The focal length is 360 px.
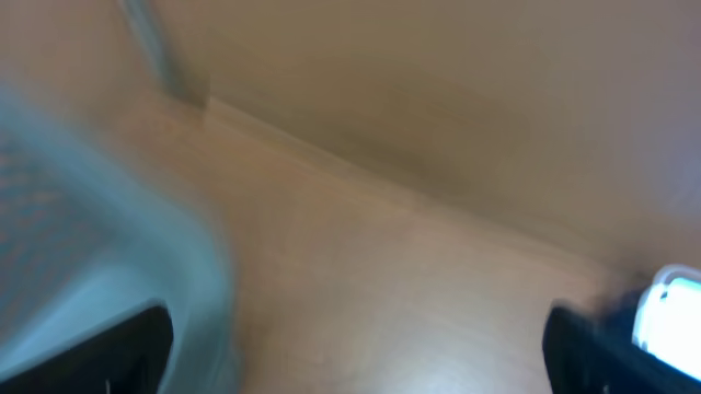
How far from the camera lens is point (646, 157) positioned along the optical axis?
33.5cm

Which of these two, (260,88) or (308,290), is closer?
(308,290)

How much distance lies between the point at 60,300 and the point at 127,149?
0.24 m

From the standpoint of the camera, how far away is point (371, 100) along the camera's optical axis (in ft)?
1.43

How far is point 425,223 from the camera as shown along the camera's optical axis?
498mm

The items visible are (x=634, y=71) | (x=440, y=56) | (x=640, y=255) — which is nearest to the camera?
(x=634, y=71)

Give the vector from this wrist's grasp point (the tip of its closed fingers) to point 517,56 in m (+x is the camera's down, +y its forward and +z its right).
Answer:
(-0.160, 0.220, 0.148)

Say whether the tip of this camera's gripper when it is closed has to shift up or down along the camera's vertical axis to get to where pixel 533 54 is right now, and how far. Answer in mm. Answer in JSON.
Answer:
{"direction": "up", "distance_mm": 159}

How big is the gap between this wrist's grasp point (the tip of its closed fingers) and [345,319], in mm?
351

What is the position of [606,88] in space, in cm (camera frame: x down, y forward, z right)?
(-9.4, 30.1, 21.7)

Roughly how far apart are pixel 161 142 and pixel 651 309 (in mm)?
662

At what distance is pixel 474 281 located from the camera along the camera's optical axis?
457 mm

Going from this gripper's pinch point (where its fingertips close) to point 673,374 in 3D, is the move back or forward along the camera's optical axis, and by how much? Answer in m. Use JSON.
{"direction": "back", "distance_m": 0.035}

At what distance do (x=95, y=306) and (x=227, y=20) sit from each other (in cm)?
37.7

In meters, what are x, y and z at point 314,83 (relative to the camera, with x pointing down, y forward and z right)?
(-0.148, 0.459, -0.049)

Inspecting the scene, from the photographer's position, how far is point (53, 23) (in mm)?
465

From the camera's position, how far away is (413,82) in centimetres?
39.0

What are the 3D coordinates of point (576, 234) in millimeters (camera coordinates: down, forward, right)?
(48, 464, 294)

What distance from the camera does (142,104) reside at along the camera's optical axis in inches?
23.11

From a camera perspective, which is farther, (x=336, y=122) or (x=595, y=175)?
(x=336, y=122)

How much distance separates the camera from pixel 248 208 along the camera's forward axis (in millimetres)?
497

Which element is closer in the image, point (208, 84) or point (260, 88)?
point (260, 88)

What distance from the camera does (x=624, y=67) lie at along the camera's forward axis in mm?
282

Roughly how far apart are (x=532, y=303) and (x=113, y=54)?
705 millimetres

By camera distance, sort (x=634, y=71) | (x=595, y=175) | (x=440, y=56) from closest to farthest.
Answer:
1. (x=634, y=71)
2. (x=440, y=56)
3. (x=595, y=175)

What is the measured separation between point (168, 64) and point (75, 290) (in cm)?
37.0

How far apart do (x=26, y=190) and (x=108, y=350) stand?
1.144ft
